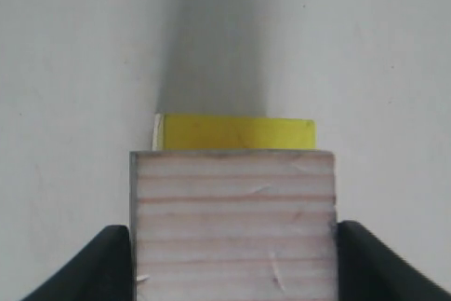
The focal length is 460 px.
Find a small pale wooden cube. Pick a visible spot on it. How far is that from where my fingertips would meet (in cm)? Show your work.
Where the fingertips would meet: at (232, 258), depth ≈ 12.0 cm
Small pale wooden cube: at (232, 226), depth ≈ 10.9 cm
Forward = object depth - fingertip depth = 10.9 - 12.0 = -1.1 cm
Right of the fingertips ≈ 0.0 cm
Down from the fingertips ≈ -1.1 cm
Total distance = sqrt(forward^2 + right^2 + down^2) = sqrt((-1.1)^2 + 0.0^2 + (-1.1)^2) = 1.6 cm
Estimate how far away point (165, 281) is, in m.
0.105
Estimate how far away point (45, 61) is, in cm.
30.4
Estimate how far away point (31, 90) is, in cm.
30.1
